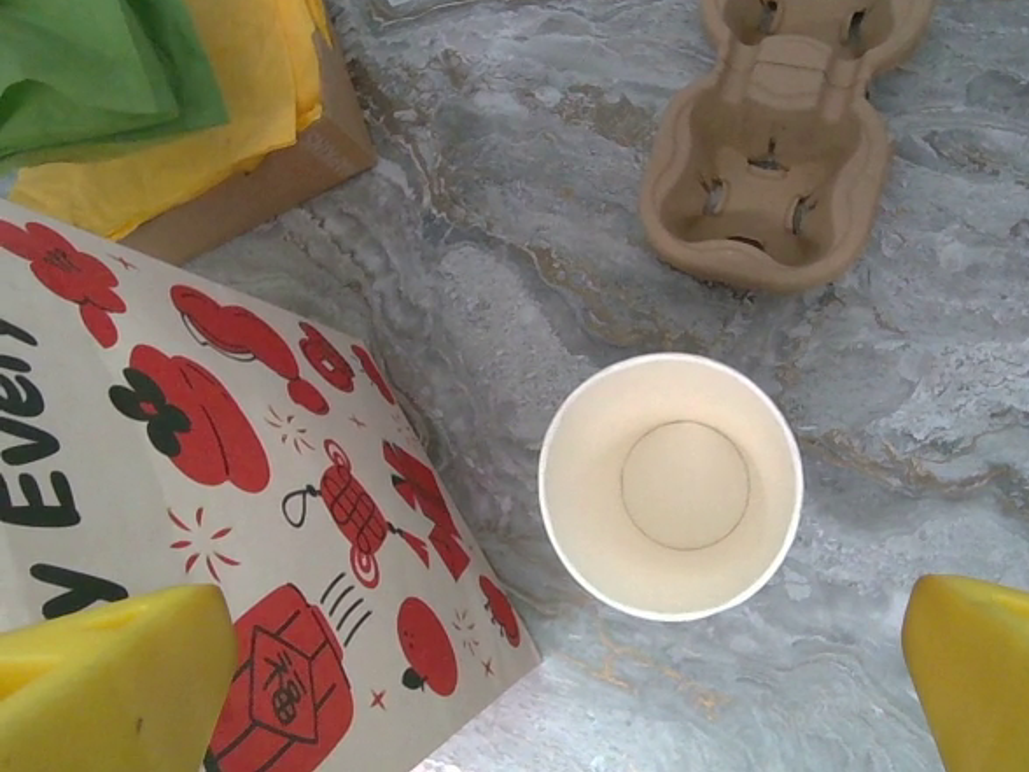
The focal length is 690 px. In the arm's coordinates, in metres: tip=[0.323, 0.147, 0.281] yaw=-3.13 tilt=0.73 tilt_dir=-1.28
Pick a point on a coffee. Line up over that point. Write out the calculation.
Coffee: at (672, 484)
Going straight down, the gripper lands at: (691, 554)
Error right in the picture: about -0.009 m
Error up in the picture: about 0.032 m
Picture right, in the arm's axes = (cos(yaw), sin(yaw)) = (cos(-3.13), sin(-3.13)) = (-1.000, -0.012)
Picture up, in the arm's axes = (-sin(yaw), cos(yaw)) = (0.012, -1.000)
Move = error right * picture right + error up * picture up = -0.009 * (-1.000, -0.012) + 0.032 * (0.012, -1.000) = (0.009, -0.032) m
New position = tip + move = (0.323, 0.147) + (0.009, -0.032) = (0.332, 0.115) m
Length of the move = sqrt(0.009^2 + (-0.032)^2) = 0.033 m
Lined up already (within 0.02 m)? 0.033 >= 0.02, so no
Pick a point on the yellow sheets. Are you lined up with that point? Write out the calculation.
Yellow sheets: at (261, 58)
Going straight down, the gripper lands at: (691, 554)
Error right in the picture: about -0.225 m
Error up in the picture: about 0.280 m
Picture right, in the arm's axes = (cos(yaw), sin(yaw)) = (cos(-3.13), sin(-3.13)) = (-1.000, -0.012)
Picture up, in the arm's axes = (-sin(yaw), cos(yaw)) = (0.012, -1.000)
Move = error right * picture right + error up * picture up = -0.225 * (-1.000, -0.012) + 0.280 * (0.012, -1.000) = (0.228, -0.277) m
New position = tip + move = (0.323, 0.147) + (0.228, -0.277) = (0.551, -0.130) m
Length of the move = sqrt(0.228^2 + (-0.277)^2) = 0.359 m
Lined up (within 0.02 m)? 0.359 >= 0.02, so no
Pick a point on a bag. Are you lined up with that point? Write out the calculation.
Bag: at (210, 442)
Going straight down, the gripper lands at: (691, 554)
Error right in the picture: about -0.131 m
Error up in the picture: about 0.040 m
Picture right, in the arm's axes = (cos(yaw), sin(yaw)) = (cos(-3.13), sin(-3.13)) = (-1.000, -0.012)
Picture up, in the arm's axes = (-sin(yaw), cos(yaw)) = (0.012, -1.000)
Move = error right * picture right + error up * picture up = -0.131 * (-1.000, -0.012) + 0.040 * (0.012, -1.000) = (0.131, -0.038) m
New position = tip + move = (0.323, 0.147) + (0.131, -0.038) = (0.454, 0.109) m
Length of the move = sqrt(0.131^2 + (-0.038)^2) = 0.136 m
Lined up (within 0.02 m)? 0.136 >= 0.02, so no
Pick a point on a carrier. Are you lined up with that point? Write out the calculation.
Carrier: at (786, 111)
Going straight down, the gripper lands at: (691, 554)
Error right in the picture: about 0.059 m
Error up in the picture: about 0.203 m
Picture right, in the arm's axes = (cos(yaw), sin(yaw)) = (cos(-3.13), sin(-3.13)) = (-1.000, -0.012)
Picture up, in the arm's axes = (-sin(yaw), cos(yaw)) = (0.012, -1.000)
Move = error right * picture right + error up * picture up = 0.059 * (-1.000, -0.012) + 0.203 * (0.012, -1.000) = (-0.057, -0.204) m
New position = tip + move = (0.323, 0.147) + (-0.057, -0.204) = (0.266, -0.057) m
Length of the move = sqrt((-0.057)^2 + (-0.204)^2) = 0.212 m
Lined up (within 0.02 m)? 0.212 >= 0.02, so no
